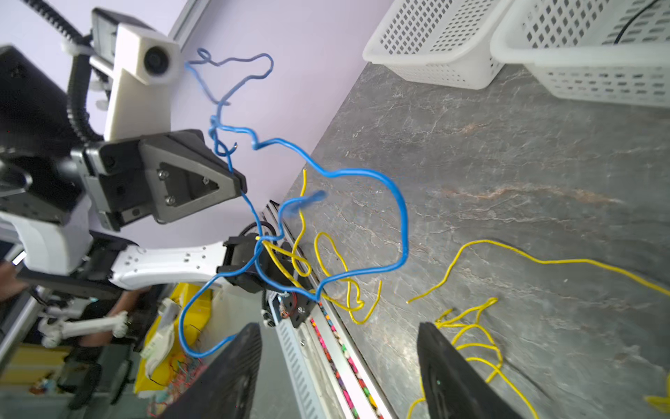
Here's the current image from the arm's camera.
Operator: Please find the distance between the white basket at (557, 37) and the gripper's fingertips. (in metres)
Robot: 0.376 metres from the fingertips.
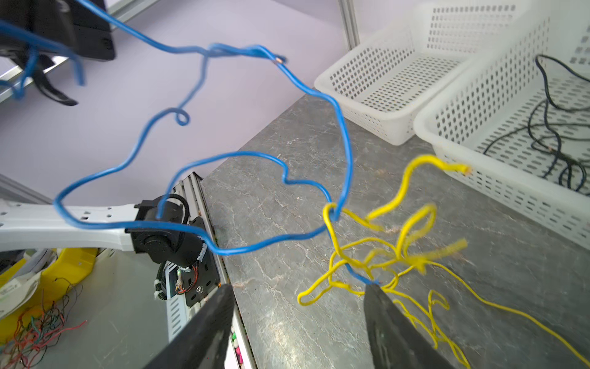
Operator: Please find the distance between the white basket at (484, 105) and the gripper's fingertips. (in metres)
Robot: 0.414 metres from the fingertips.
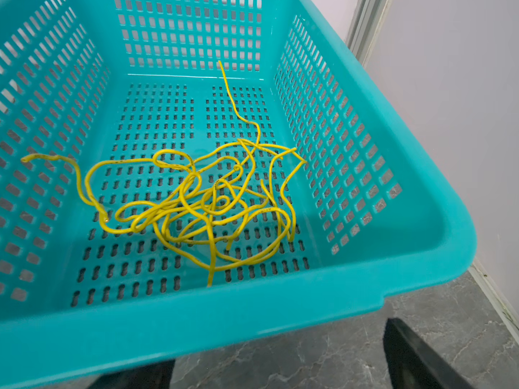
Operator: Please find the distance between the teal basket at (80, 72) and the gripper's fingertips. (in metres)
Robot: 0.285 metres from the fingertips.
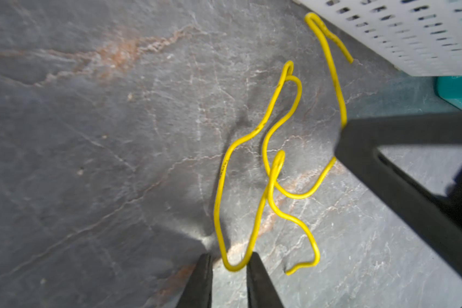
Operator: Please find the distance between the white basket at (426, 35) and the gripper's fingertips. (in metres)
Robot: 0.178 metres from the fingertips.
